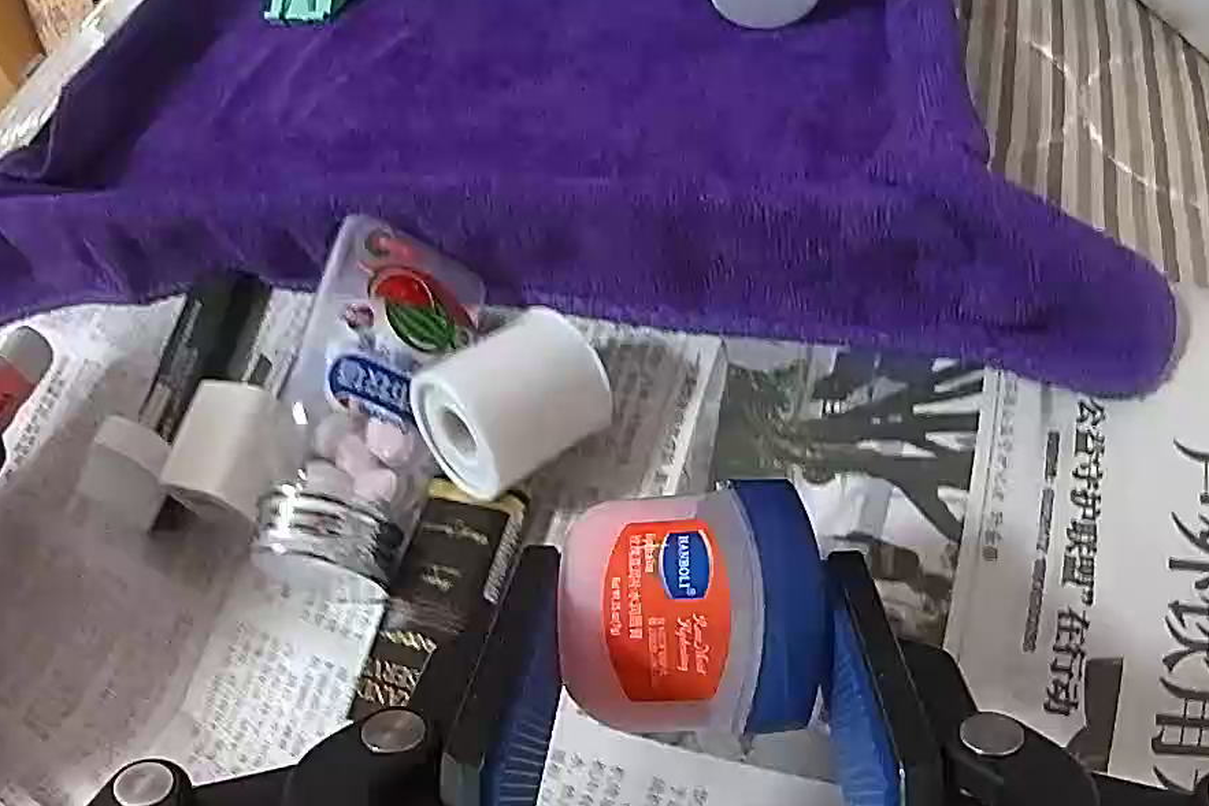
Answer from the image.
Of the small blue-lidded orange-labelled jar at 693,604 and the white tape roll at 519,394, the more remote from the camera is the white tape roll.
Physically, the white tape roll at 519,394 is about 4 cm in length.
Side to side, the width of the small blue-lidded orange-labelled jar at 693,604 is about 3 cm.
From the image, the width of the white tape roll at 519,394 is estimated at 3 cm.
